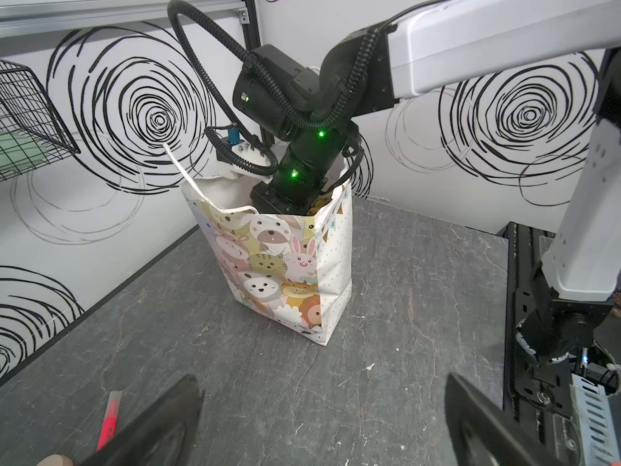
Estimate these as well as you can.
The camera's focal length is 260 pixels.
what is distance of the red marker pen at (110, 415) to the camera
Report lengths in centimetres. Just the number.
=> 38.8
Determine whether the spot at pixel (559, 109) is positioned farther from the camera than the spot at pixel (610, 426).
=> yes
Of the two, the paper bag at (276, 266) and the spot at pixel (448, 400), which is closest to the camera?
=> spot at pixel (448, 400)
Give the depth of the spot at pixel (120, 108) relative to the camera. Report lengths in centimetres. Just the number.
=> 52.5
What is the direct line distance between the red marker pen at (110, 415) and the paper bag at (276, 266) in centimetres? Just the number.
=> 32.0
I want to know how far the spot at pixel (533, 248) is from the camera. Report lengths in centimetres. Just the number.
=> 55.8
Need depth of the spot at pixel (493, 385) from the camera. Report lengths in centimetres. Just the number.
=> 37.8
